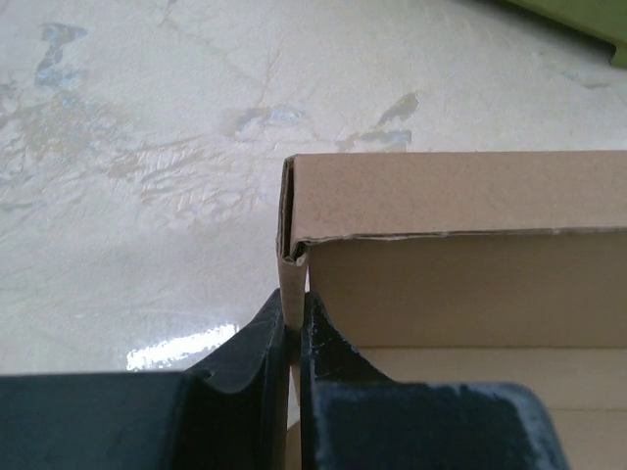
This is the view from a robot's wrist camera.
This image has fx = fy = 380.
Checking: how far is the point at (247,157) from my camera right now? Approximately 9.2 inches.
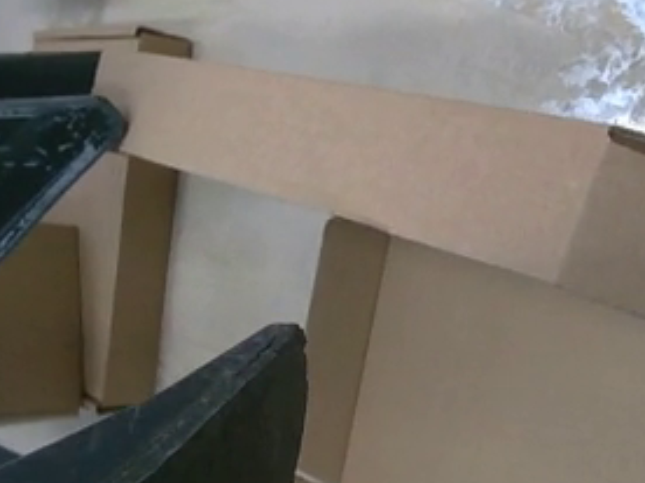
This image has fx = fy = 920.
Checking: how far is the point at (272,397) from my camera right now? Approximately 5.2 inches.
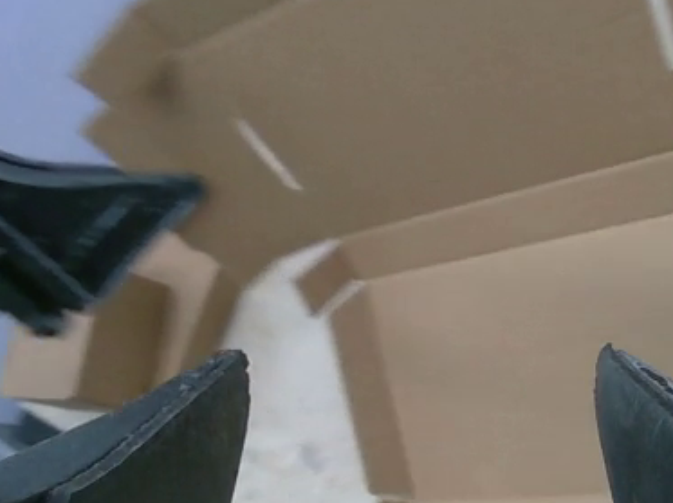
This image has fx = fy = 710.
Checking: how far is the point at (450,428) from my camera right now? Approximately 15.8 inches.
